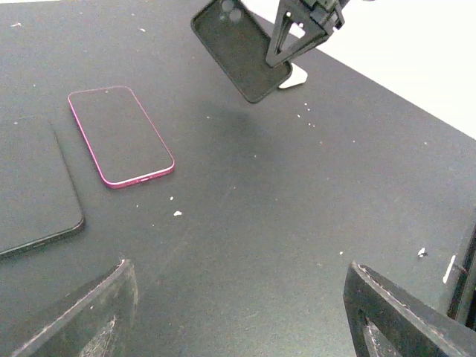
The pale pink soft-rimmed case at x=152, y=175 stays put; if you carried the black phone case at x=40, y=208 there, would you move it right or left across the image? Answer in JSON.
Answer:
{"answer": "right"}
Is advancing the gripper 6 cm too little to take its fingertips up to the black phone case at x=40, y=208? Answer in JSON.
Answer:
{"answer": true}
